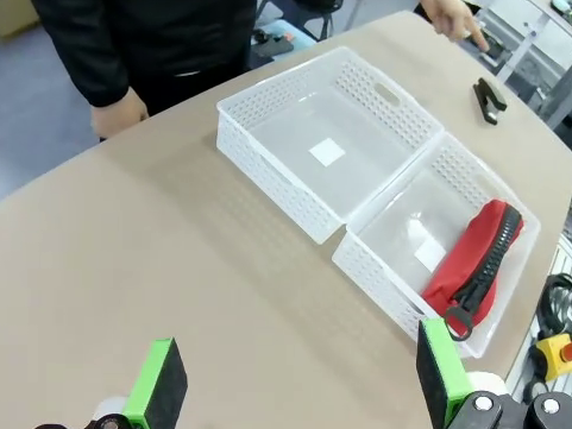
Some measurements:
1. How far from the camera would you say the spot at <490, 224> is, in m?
The spot at <490, 224> sits about 0.533 metres away.
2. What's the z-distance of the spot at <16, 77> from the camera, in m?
Looks like 1.660 metres.
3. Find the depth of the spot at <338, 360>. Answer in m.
Roughly 0.460 metres.
